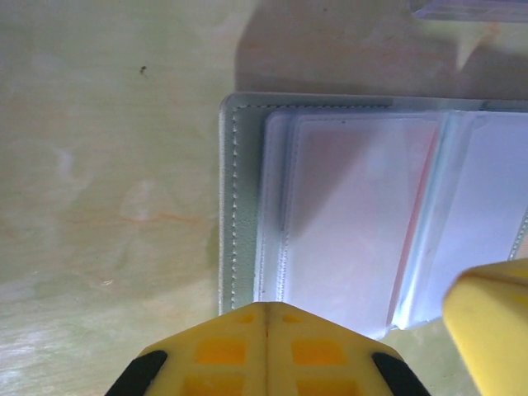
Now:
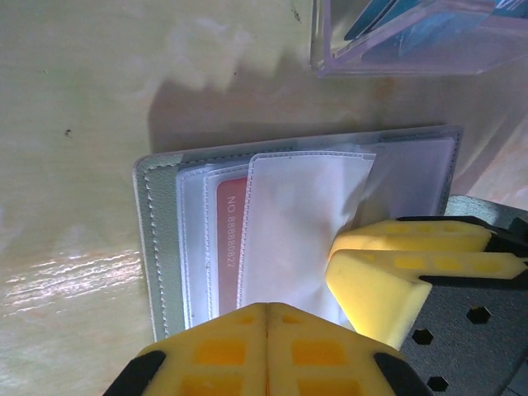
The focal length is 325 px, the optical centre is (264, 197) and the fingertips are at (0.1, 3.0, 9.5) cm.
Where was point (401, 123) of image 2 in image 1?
[502, 85]
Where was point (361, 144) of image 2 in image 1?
[461, 111]
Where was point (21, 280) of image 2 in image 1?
[87, 239]
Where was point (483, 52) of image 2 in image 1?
out of view
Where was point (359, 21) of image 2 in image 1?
out of view
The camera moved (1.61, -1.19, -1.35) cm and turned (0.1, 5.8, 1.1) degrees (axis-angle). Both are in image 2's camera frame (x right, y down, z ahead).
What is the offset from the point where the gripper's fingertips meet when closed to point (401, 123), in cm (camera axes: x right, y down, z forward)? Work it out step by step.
Match in image 1: (502, 85)
Lens distortion: small
Without the rotation = (502, 85) rotated by (-0.1, -5.8, -1.1) degrees = (453, 89)
Disparity in x = 453 - 401 = 52 px
Pixels from centre = 453 - 264 = 189 px
Depth = (focal length · move right - pixels from centre · move ahead) / disparity = (325 · 1.61 - 189 · (-1.35)) / 52 = (523.25 - (-255.15)) / 52 = 778.4 / 52 = 15.0 cm
Right of the camera = (x - centre x) · depth / focal length = (401 - 264) · 15.0 / 325 = 6.3 cm
Down from the camera = (y - centre y) · depth / focal length = (123 - 197) · 15.0 / 325 = -3.4 cm
Offset = (right, down, depth) - fingertips = (6.3, -3.4, 15.0) - (0.1, 3.0, 9.5) = (6.2, -6.4, 5.5) cm
Between the fingers? no
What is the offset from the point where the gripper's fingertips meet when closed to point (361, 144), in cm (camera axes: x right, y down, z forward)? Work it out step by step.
Match in image 1: (461, 111)
Lens distortion: small
Without the rotation = (461, 111) rotated by (-0.1, -5.8, -1.1) degrees = (417, 113)
Disparity in x = 417 - 361 = 56 px
Pixels from centre = 417 - 264 = 153 px
Depth = (focal length · move right - pixels from centre · move ahead) / disparity = (325 · 1.61 - 153 · (-1.35)) / 56 = (523.25 - (-206.55)) / 56 = 729.8 / 56 = 13.0 cm
Right of the camera = (x - centre x) · depth / focal length = (361 - 264) · 13.0 / 325 = 3.9 cm
Down from the camera = (y - centre y) · depth / focal length = (144 - 197) · 13.0 / 325 = -2.1 cm
Offset = (right, down, depth) - fingertips = (3.9, -2.1, 13.0) - (0.1, 3.0, 9.5) = (3.8, -5.1, 3.5) cm
Between the fingers? no
